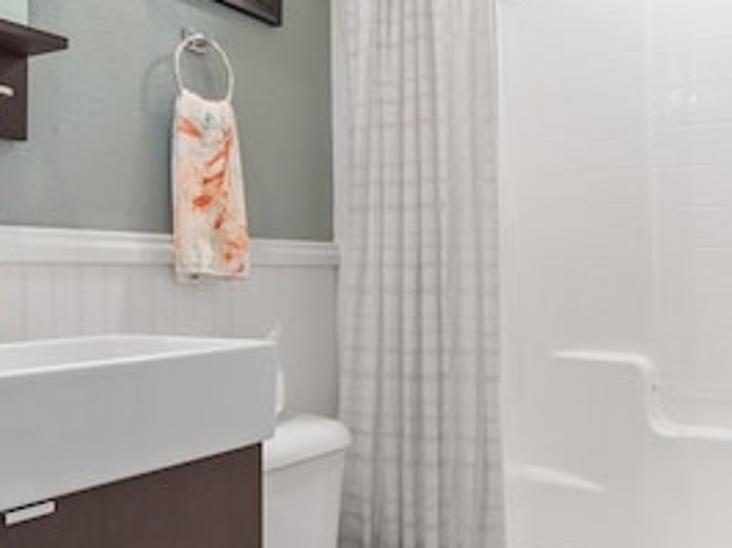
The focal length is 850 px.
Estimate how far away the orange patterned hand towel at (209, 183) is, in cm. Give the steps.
Endpoints: (205, 97), (213, 277)
Real size ≈ 33.5 cm
Size in pixels = sqrt((213 - 205)^2 + (277 - 97)^2) = 180 px
Distance from the camera = focal length * real size / size in pixels = 850 * 33.5 / 180 = 158.2 cm
